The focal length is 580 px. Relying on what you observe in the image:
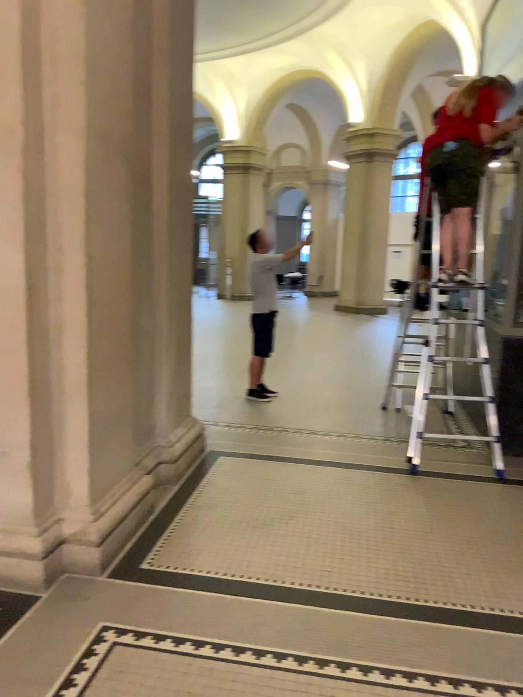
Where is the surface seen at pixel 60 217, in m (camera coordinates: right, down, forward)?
(-0.89, -0.56, 2.53)

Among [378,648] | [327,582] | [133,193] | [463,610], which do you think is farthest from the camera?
[133,193]

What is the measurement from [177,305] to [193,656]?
231 centimetres

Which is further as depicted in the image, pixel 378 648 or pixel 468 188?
pixel 468 188

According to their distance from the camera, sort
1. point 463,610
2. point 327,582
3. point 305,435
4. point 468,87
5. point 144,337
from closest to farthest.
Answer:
point 463,610 < point 327,582 < point 144,337 < point 468,87 < point 305,435

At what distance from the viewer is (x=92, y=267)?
263 centimetres

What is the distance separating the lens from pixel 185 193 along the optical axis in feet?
12.6

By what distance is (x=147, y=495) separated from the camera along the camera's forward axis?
130 inches

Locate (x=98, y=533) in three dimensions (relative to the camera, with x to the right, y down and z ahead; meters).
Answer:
(-0.77, 0.87, 2.69)

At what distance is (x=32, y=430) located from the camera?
255 cm

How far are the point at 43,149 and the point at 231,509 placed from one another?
217 cm

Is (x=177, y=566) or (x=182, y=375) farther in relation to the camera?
(x=182, y=375)

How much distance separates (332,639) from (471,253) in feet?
10.2

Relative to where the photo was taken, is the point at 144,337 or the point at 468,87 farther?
the point at 468,87

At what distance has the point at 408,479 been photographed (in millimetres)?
3961

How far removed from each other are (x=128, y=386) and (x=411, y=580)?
1.75 meters

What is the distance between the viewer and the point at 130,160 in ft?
10.5

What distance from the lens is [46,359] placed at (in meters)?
2.57

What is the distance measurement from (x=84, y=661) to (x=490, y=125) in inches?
158

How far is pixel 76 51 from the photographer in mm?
2459

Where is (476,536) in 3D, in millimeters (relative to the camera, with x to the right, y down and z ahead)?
(1166, 1035, 3154)

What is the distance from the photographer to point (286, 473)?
3990 mm

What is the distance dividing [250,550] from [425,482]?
1517 mm
